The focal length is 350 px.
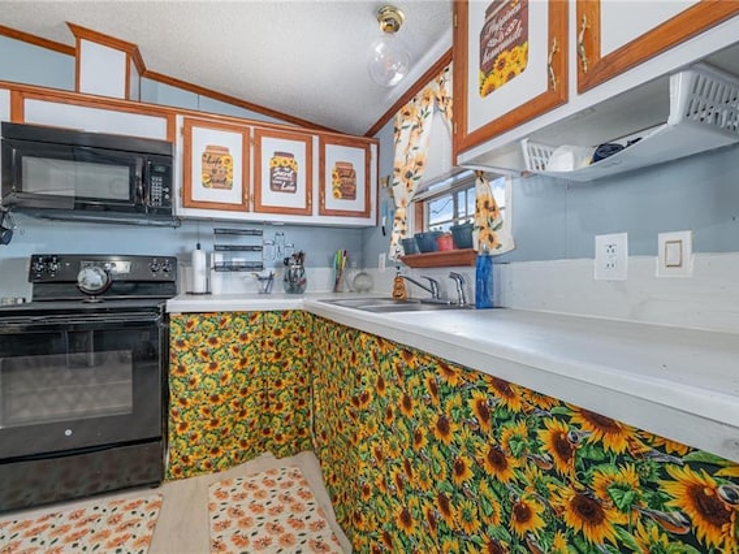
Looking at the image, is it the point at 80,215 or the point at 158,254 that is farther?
the point at 158,254

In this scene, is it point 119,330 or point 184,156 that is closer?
point 119,330

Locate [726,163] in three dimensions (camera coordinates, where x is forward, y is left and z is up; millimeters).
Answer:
(827, -802, 256)

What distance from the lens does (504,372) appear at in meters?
0.64

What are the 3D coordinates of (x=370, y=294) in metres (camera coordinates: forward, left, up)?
(2.55, 0.00, -0.13)

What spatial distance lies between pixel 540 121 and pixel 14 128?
2.37 m

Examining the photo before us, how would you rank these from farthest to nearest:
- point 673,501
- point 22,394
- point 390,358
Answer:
point 22,394, point 390,358, point 673,501

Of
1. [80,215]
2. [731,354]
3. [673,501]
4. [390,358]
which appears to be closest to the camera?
[673,501]

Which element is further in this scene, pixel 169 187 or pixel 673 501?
pixel 169 187

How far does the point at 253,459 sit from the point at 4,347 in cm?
130

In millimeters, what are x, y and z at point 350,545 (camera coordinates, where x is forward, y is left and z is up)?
(1402, 78, -1068)

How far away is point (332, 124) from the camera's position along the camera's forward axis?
272cm

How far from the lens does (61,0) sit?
1774mm

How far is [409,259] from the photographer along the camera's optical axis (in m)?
2.03

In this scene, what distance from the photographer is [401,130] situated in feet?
6.94

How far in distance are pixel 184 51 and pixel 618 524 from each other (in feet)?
8.89

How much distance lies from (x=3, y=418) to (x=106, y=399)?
39cm

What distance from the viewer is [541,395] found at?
584mm

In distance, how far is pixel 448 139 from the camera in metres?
1.76

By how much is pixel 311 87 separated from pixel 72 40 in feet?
4.87

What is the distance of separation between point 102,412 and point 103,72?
194 centimetres

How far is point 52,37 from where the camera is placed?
2083 millimetres

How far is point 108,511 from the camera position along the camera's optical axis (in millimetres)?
1557
